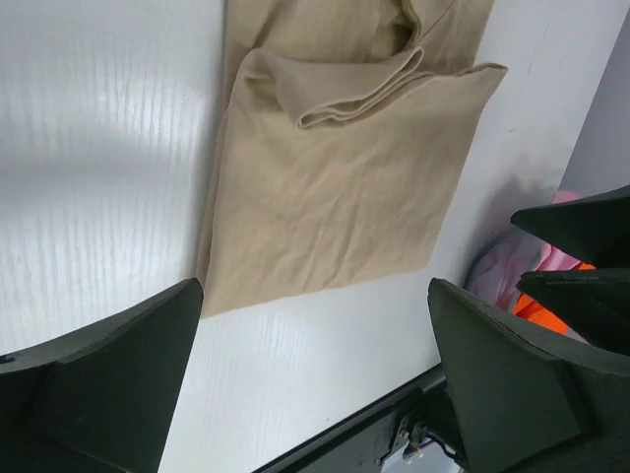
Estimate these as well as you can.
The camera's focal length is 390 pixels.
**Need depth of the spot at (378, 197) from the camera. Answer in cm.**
31.6 cm, roughly.

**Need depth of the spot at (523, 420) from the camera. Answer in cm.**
8.1 cm, roughly.

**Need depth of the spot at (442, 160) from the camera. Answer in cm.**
33.4 cm, roughly.

